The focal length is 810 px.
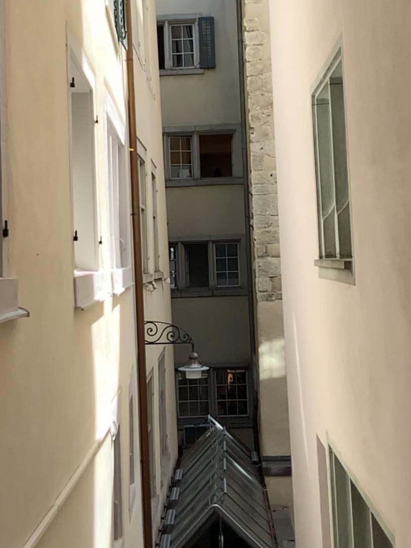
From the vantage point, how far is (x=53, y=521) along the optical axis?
3.80 m

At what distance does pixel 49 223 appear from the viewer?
372cm

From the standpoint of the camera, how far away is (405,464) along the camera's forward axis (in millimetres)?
3601

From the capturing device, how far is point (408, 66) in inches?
123

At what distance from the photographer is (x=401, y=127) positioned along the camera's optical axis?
11.0ft

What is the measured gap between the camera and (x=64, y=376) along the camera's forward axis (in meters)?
4.03

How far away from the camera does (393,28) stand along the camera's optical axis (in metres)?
3.32

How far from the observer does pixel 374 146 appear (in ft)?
12.8

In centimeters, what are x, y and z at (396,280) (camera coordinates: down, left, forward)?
(3, -84, 361)

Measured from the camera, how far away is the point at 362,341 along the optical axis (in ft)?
14.9
